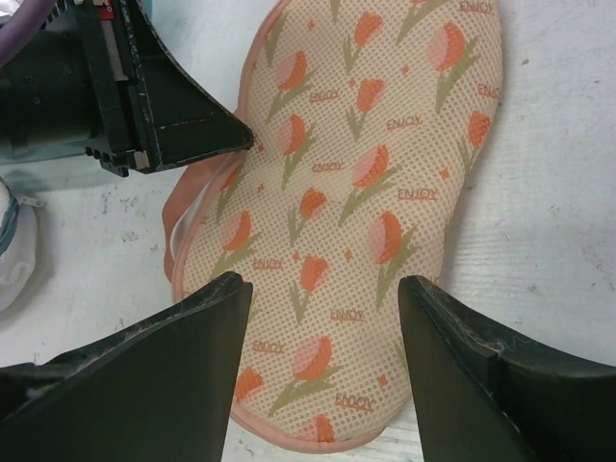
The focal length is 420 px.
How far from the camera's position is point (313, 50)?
0.287 meters

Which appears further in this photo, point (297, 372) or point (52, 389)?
point (297, 372)

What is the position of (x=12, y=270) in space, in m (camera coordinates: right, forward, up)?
(-0.271, 0.395, -0.037)

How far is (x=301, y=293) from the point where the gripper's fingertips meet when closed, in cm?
11.2

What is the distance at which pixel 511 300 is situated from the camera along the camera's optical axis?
0.739 feet

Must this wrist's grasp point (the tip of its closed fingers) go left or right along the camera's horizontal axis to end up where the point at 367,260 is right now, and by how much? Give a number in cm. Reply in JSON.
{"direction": "right", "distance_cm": 2.9}

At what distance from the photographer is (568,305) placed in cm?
21.2

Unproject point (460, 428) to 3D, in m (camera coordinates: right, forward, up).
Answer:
(0.030, 0.081, -0.039)

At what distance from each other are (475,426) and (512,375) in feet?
0.063

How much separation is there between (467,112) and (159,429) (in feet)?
0.735

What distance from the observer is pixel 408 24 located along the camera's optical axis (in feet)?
0.839

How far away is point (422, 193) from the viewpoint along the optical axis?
22.9 cm

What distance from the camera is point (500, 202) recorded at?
0.784 ft

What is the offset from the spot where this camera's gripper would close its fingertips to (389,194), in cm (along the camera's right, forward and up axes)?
(4.2, 8.8, 3.9)

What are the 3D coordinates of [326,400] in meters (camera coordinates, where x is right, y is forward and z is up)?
(0.011, 0.231, -0.094)

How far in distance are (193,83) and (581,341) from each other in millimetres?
263

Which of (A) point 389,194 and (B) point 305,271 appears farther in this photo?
(B) point 305,271

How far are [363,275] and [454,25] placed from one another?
0.158m

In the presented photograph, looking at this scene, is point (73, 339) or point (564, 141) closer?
point (564, 141)

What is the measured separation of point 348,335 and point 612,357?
13.4 centimetres

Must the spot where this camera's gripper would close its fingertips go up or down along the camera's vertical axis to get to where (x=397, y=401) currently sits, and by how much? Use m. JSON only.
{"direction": "down", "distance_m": 0.073}

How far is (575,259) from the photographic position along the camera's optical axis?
0.704 feet

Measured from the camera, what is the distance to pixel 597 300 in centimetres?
20.6

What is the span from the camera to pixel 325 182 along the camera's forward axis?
0.262 meters

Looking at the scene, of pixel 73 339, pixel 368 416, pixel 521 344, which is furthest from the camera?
pixel 73 339

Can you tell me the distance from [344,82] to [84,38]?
147 mm

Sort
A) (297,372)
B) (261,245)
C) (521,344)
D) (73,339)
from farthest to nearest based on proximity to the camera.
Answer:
(73,339), (261,245), (297,372), (521,344)
